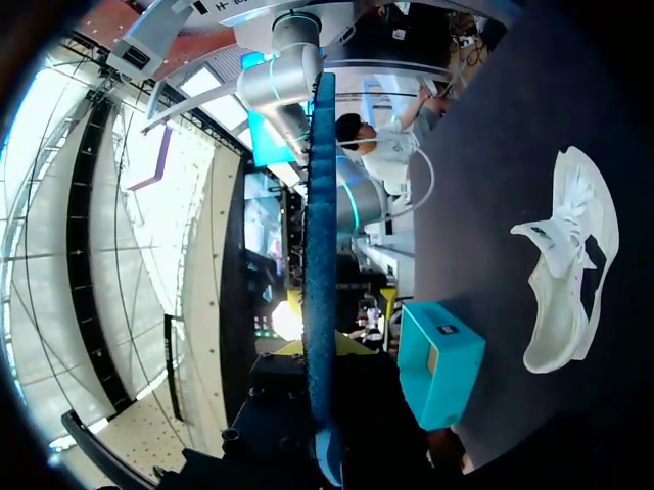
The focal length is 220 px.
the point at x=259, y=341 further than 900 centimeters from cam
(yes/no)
no
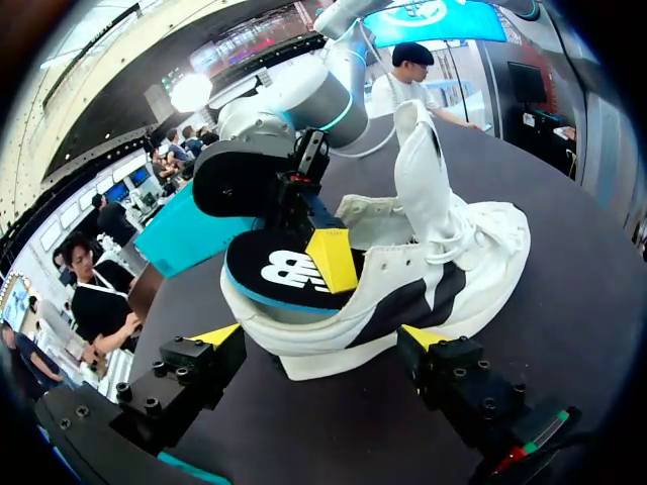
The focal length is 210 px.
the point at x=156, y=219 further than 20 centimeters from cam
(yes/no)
yes
